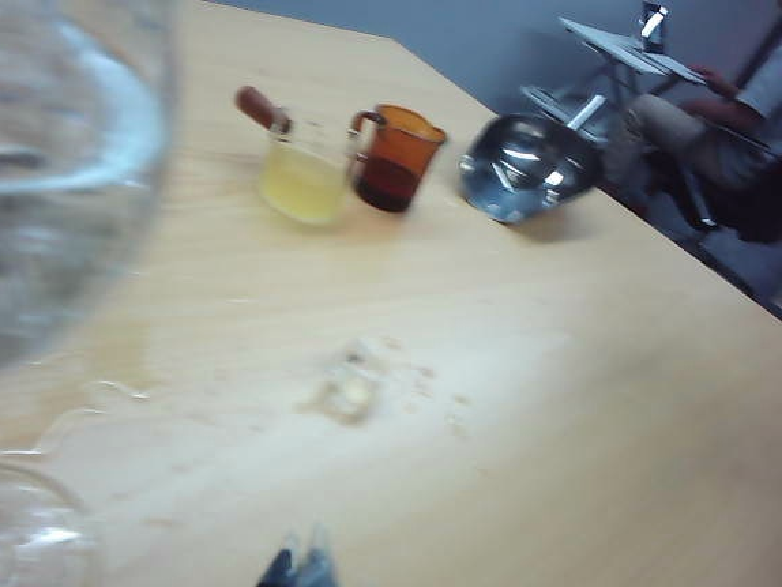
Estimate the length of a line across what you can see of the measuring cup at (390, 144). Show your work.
True size ≈ 7.9 cm
Endpoints: (361, 198), (409, 111)
Size in the image = sqrt((409 - 361)^2 + (198 - 111)^2) = 99 px
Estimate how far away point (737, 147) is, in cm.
237.0
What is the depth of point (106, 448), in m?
0.24
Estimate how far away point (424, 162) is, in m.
0.46
